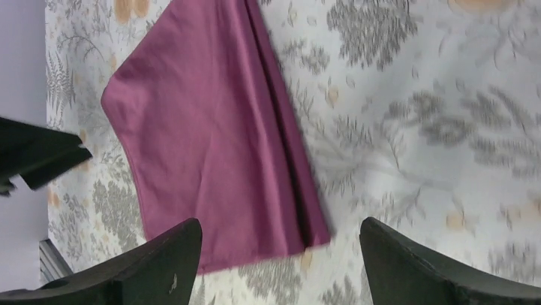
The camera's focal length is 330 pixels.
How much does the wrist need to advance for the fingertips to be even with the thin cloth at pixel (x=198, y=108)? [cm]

Roughly 16.4 cm

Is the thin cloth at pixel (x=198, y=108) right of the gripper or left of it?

Left

